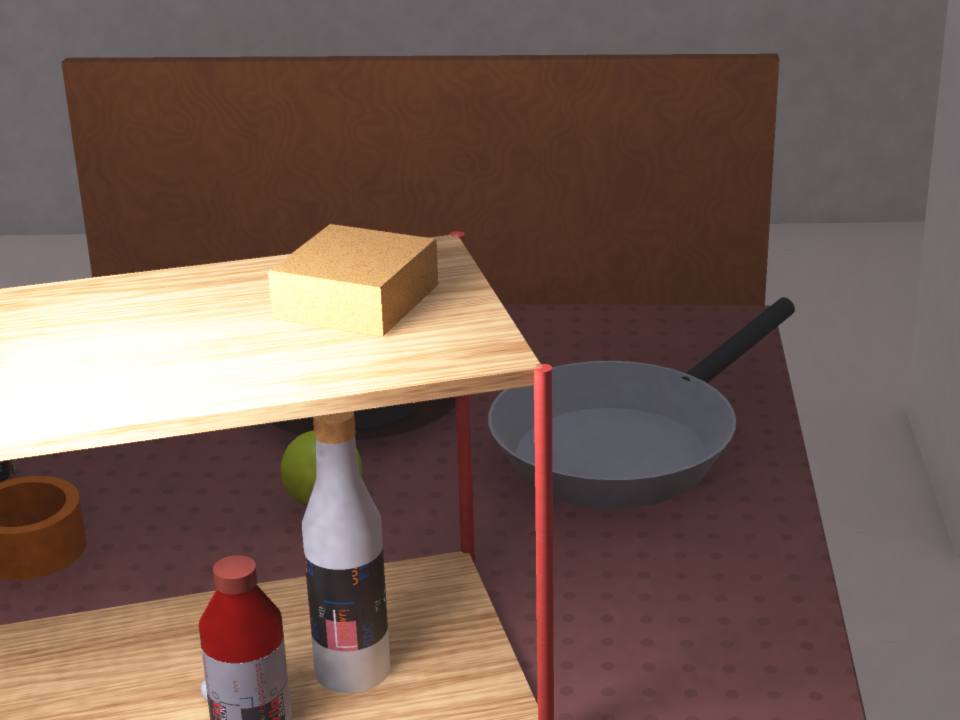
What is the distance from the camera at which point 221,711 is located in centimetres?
118.5

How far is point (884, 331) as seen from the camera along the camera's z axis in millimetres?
3926

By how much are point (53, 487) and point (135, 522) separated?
82mm

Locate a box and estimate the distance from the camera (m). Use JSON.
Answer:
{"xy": [354, 279], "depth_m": 1.143}

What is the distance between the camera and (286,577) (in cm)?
143.8

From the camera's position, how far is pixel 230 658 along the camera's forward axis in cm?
115.9

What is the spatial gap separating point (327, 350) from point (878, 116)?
353.8 centimetres

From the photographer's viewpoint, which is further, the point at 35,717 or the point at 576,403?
the point at 576,403

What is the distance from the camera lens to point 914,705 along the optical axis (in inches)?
105.62

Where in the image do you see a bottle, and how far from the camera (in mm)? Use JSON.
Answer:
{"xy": [344, 565], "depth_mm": 1219}

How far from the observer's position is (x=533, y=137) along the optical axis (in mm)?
2031

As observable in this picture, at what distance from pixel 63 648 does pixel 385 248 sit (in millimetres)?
439

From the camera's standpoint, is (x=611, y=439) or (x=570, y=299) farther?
(x=570, y=299)

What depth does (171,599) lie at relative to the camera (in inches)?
54.76

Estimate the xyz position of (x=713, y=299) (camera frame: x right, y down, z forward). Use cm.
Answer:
(30.1, -7.8, 211.4)

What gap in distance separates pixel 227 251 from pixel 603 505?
0.799m

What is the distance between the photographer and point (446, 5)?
4293mm

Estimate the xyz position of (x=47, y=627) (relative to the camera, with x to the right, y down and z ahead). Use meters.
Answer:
(-0.359, 0.222, 1.359)

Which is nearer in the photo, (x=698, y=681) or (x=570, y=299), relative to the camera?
(x=698, y=681)
